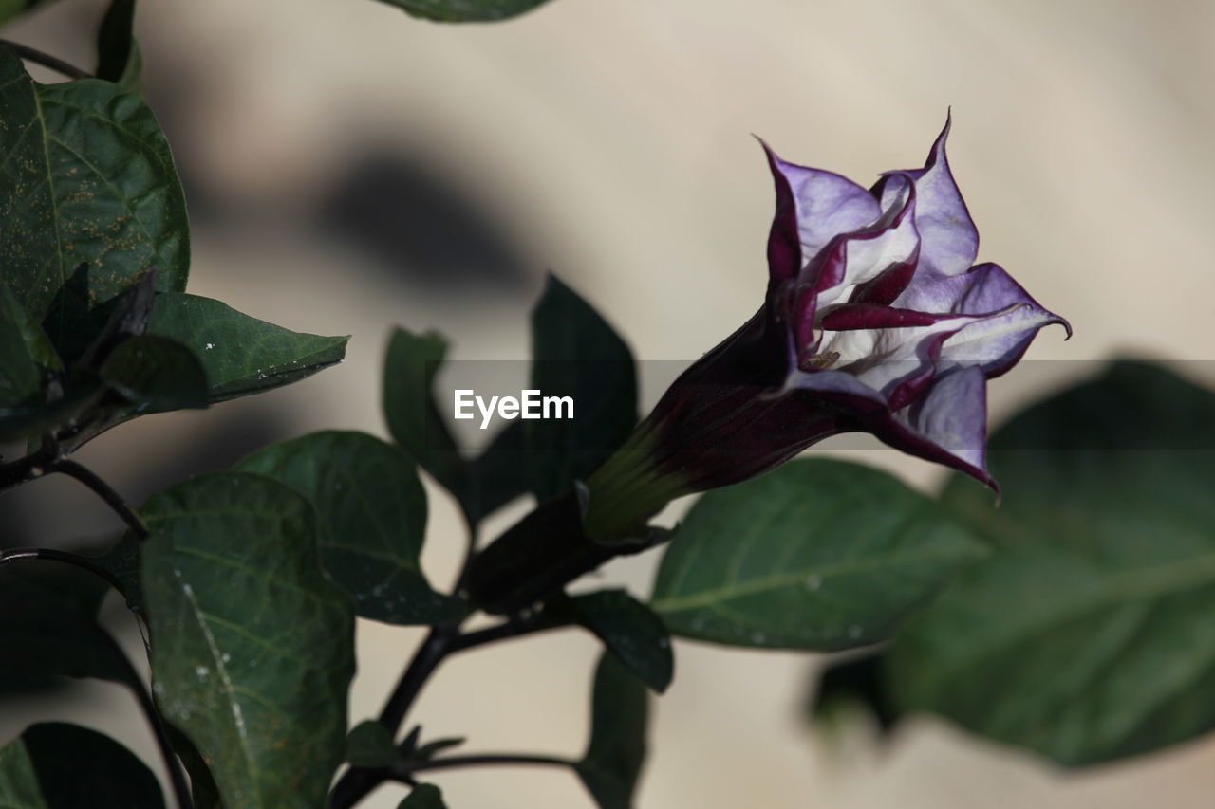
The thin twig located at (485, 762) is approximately 3 mm in width.
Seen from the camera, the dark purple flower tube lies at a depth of 435 mm.
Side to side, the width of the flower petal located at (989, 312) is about 24 mm.
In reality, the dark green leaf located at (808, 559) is 58 mm wide.
